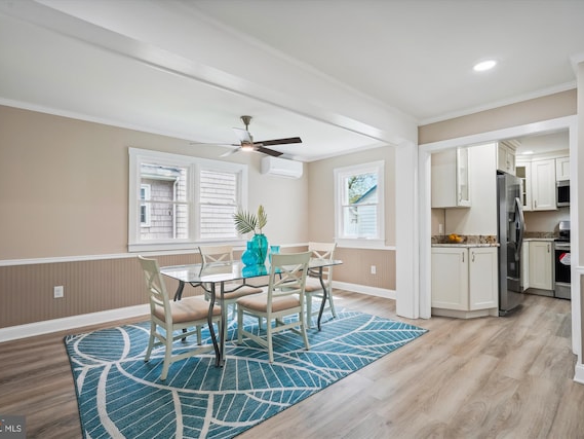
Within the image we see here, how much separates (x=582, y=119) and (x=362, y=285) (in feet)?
11.9

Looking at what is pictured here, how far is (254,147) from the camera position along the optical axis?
3.61 meters

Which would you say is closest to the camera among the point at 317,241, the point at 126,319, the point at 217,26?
the point at 217,26

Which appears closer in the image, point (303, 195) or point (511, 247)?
point (511, 247)

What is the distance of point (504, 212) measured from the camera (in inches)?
167

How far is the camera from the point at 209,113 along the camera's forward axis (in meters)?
3.73

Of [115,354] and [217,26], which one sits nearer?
[217,26]

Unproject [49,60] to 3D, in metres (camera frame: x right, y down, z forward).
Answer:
(-1.94, -1.27, 2.49)

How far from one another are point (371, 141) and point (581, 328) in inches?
136

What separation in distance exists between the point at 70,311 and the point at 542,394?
4514mm

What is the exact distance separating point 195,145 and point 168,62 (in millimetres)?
2839

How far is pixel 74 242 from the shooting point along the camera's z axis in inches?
144

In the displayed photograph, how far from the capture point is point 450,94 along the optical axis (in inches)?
131

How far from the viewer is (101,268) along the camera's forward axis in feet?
12.6

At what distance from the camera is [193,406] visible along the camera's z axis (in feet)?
6.75

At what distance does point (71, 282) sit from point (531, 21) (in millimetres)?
4843

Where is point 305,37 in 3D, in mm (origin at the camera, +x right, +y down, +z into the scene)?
(93, -1307, 2294)

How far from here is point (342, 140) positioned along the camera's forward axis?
4985 millimetres

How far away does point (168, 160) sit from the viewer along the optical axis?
4440mm

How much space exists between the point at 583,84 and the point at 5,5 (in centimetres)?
381

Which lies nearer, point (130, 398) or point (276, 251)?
point (130, 398)

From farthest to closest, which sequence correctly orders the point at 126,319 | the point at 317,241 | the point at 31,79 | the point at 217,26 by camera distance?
the point at 317,241 > the point at 126,319 > the point at 31,79 > the point at 217,26

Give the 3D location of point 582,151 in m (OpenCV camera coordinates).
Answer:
(2.27, -0.53, 2.55)
